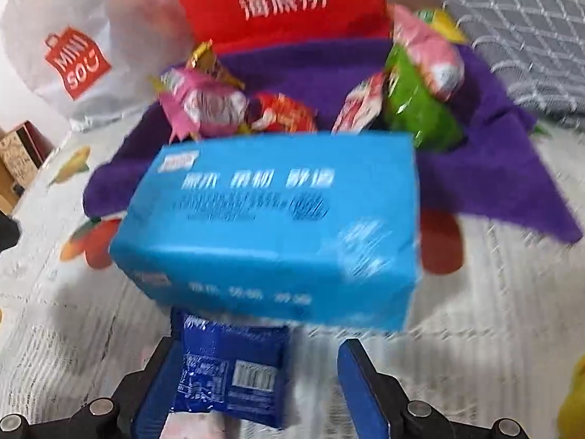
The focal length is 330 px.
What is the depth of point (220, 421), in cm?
14.0
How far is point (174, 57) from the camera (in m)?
0.343
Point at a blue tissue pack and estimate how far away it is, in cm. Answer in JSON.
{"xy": [299, 227], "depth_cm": 12.9}
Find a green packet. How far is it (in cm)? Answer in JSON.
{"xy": [410, 108], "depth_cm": 17.9}
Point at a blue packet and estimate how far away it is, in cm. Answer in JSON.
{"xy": [234, 372], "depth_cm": 14.2}
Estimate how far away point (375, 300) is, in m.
0.128
